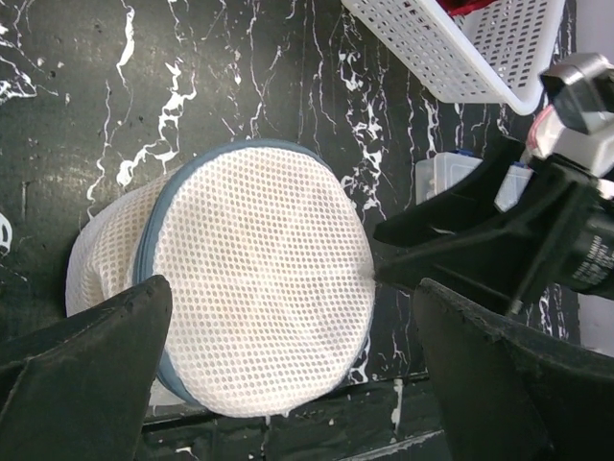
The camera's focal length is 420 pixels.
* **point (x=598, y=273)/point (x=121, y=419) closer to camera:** point (x=121, y=419)
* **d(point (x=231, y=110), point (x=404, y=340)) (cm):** 31.0
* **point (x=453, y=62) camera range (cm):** 42.5
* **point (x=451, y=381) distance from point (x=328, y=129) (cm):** 34.3
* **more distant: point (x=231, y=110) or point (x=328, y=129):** point (x=328, y=129)
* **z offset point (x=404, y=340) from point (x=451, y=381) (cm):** 36.0
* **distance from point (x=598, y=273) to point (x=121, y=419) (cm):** 26.9
